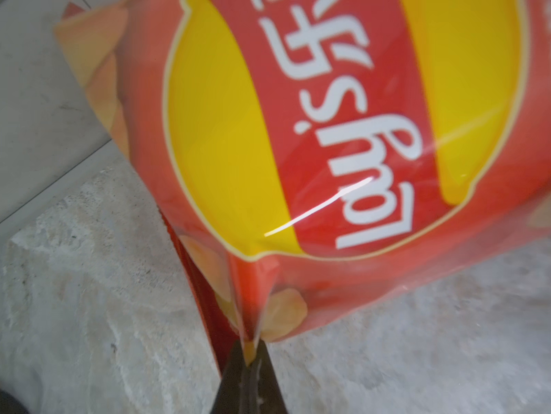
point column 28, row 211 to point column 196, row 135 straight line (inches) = 6.8
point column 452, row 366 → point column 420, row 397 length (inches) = 0.9
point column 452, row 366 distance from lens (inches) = 4.9
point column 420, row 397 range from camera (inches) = 4.9
